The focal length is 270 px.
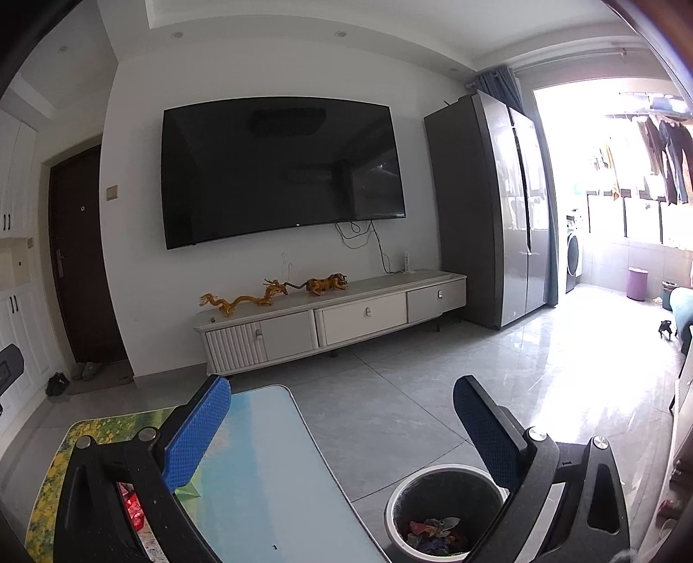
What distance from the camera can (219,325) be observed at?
122.3 centimetres

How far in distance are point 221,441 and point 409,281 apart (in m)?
1.534

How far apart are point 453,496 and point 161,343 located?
166.7 centimetres

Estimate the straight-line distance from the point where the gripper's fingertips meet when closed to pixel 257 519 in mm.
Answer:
268

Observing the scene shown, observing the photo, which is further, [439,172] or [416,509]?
[439,172]

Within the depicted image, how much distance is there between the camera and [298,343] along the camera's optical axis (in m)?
1.427

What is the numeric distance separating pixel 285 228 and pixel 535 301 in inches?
81.54

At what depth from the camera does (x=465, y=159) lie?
158.3cm

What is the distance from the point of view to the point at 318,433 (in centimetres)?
99.2

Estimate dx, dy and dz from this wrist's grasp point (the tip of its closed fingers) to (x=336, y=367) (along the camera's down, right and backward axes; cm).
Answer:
(34.6, -3.5, -139.7)

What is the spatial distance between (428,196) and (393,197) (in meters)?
0.415

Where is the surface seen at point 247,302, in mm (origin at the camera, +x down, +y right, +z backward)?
(4, -557, -1498)

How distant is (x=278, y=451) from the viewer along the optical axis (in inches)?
13.93

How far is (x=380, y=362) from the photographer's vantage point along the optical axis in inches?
60.11

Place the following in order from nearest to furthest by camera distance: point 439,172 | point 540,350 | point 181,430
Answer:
point 181,430 → point 540,350 → point 439,172

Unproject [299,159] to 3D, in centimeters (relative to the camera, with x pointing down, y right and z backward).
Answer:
(-86.7, -25.9, -143.9)

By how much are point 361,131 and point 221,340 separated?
1578 mm

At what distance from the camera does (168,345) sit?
54.57 inches

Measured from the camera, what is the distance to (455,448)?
808 millimetres

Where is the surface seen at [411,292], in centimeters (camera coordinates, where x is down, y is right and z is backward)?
(-6.4, 44.4, -166.8)

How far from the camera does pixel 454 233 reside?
6.240 feet

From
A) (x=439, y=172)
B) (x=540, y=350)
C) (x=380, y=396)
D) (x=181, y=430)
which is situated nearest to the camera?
(x=181, y=430)

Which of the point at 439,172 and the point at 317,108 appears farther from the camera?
the point at 439,172

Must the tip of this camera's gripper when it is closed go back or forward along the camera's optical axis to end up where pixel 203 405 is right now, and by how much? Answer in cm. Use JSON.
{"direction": "back", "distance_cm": 4.4}

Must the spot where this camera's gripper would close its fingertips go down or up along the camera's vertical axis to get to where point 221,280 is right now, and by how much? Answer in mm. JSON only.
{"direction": "up", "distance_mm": 161}

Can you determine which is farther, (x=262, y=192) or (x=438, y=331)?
(x=438, y=331)

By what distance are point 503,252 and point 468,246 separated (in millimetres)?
311
